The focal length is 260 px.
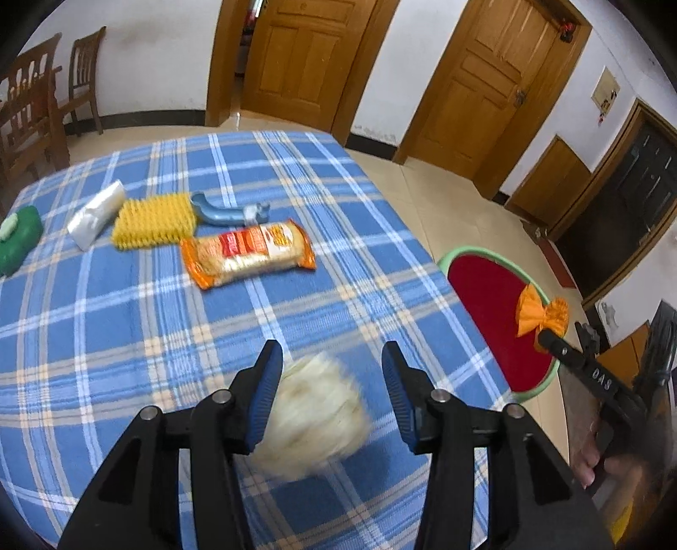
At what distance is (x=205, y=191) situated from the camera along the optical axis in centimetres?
23.5

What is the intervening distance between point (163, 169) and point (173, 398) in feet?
0.842

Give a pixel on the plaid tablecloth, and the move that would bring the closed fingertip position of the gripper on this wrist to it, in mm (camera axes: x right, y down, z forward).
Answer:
[126,321], offset (-149, -5, 10)

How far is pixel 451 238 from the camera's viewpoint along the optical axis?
51.97 inches

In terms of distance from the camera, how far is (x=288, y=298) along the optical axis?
0.191 m

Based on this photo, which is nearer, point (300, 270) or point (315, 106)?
point (300, 270)

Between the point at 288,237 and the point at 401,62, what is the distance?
1.586 m

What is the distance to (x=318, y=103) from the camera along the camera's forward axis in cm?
153.1

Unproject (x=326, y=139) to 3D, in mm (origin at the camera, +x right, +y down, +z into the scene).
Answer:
(-15, -227, 376)

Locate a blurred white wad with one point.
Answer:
[312,419]

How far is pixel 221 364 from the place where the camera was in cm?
14.9

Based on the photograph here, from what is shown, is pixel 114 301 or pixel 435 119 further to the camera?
pixel 435 119

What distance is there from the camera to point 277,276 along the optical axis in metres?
0.200

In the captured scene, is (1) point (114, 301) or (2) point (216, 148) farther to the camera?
(2) point (216, 148)

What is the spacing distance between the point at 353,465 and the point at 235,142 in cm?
38.5

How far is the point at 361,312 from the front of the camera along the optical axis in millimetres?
200

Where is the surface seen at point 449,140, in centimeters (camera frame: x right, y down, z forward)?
(90.1, -111.2, 171.0)

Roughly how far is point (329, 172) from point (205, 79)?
1602mm

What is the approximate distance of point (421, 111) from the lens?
136.3 centimetres
